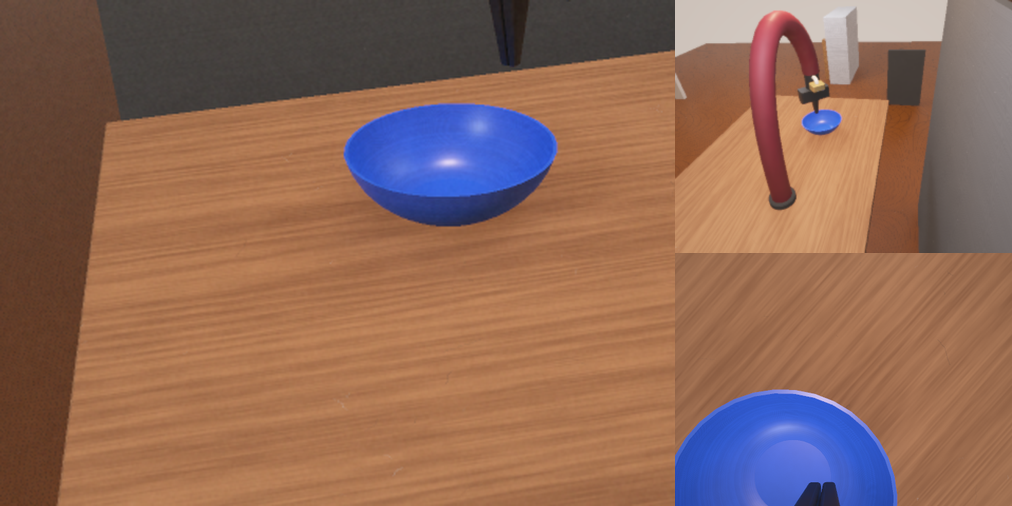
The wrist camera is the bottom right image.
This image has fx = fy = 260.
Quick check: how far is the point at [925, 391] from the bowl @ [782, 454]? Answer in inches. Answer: ~6 inches
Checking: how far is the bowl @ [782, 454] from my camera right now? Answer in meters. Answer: ~0.26 meters
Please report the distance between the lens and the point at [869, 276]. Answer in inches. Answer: ~10 inches
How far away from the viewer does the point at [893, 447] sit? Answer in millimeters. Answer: ~263 millimeters
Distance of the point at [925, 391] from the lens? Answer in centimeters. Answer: ~26 centimeters
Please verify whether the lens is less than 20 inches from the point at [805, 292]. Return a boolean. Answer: true
